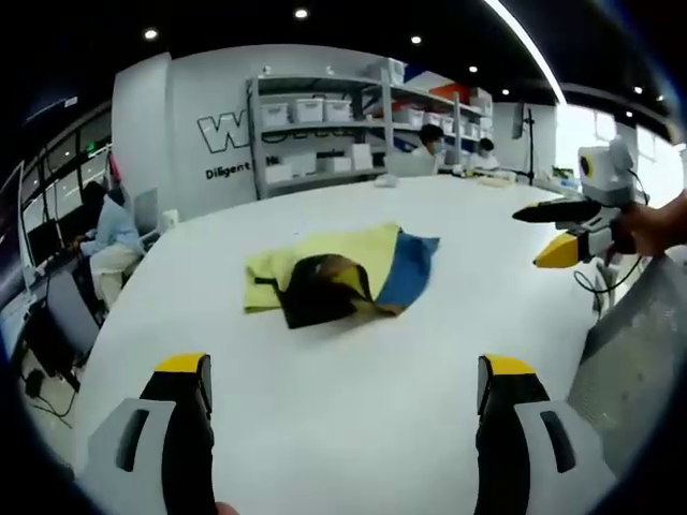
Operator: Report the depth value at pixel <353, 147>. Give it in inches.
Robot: 92.6 inches
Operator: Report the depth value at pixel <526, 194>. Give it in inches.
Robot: 39.6 inches
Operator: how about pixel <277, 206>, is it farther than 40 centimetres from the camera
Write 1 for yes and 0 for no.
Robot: 1
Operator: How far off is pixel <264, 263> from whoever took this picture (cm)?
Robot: 37.7 centimetres
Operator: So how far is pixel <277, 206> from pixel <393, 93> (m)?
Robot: 2.713 metres
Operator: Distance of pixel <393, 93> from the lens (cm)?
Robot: 245.7 centimetres
